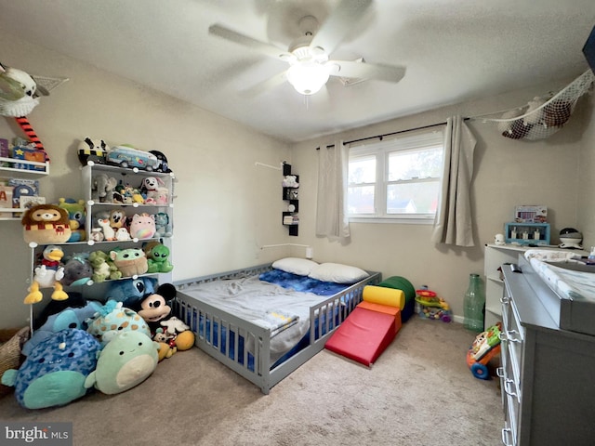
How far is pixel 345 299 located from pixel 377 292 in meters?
0.35

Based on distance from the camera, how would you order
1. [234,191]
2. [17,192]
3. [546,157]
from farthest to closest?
[234,191] > [546,157] > [17,192]

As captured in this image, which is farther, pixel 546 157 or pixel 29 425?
pixel 546 157

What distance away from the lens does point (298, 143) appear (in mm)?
3791

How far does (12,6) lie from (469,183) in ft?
12.2

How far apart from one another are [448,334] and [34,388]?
309cm

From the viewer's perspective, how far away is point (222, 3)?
134 cm

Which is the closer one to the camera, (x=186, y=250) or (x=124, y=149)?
(x=124, y=149)

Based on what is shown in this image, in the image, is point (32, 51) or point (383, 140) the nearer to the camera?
point (32, 51)

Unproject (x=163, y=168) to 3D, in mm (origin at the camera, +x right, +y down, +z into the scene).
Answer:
(-1250, -506, 2178)

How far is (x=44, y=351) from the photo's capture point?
4.58 feet

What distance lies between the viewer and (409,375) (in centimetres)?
169

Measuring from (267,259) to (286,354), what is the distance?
6.28 feet

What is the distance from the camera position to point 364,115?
279 cm

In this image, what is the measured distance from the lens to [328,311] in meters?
2.17

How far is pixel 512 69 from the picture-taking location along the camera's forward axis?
1886mm

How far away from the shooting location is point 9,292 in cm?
167

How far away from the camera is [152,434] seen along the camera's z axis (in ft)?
3.96

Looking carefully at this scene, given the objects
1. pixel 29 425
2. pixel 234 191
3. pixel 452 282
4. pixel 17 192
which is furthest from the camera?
pixel 234 191

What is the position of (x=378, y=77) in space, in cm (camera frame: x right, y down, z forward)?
(53, -94, 152)

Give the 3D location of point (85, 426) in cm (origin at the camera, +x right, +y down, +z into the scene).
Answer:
(-113, 108, 124)

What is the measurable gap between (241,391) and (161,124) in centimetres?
248

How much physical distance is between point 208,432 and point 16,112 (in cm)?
229
